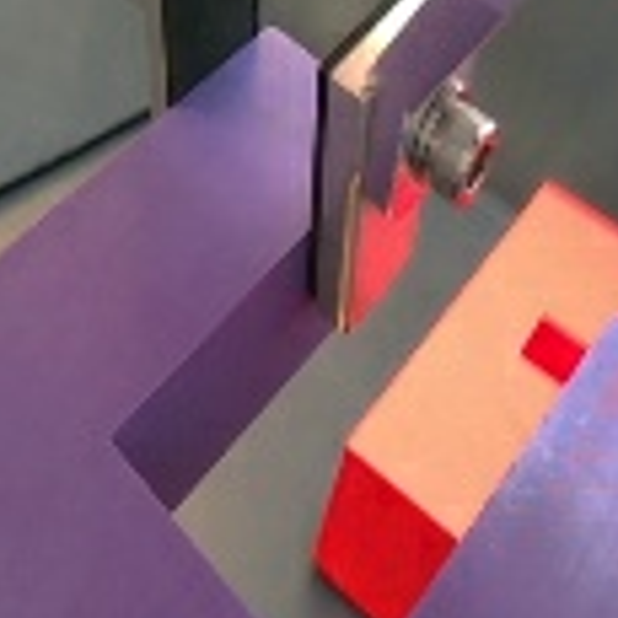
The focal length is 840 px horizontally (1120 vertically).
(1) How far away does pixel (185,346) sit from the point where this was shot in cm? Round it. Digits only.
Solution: 17
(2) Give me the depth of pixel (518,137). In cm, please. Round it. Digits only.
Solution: 56
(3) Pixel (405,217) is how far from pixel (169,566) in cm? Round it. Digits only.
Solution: 8
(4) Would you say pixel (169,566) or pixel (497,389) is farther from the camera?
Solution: pixel (497,389)
